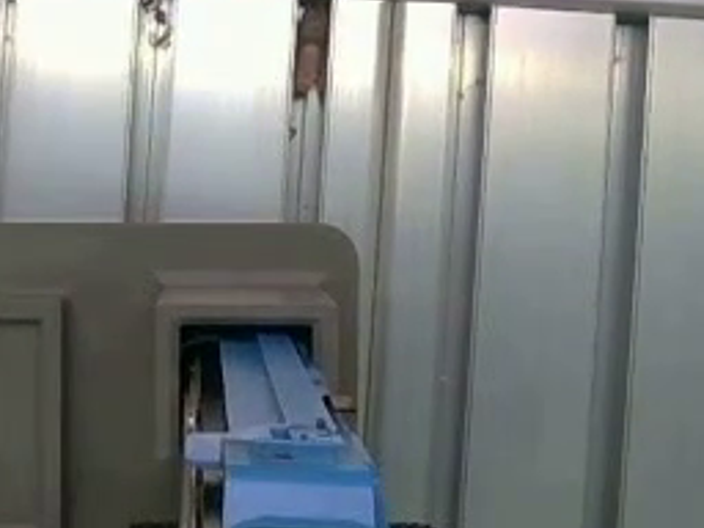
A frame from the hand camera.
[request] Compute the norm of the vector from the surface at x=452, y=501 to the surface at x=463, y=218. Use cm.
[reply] 7.1 cm
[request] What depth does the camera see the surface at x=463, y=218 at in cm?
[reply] 28.3 cm
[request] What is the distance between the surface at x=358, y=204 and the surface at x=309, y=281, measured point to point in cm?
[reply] 2.6 cm
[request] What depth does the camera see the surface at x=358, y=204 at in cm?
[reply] 27.8 cm
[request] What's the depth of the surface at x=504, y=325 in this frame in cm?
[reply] 28.5 cm
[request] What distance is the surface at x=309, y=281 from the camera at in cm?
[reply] 26.6 cm
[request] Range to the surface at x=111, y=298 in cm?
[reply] 26.1 cm
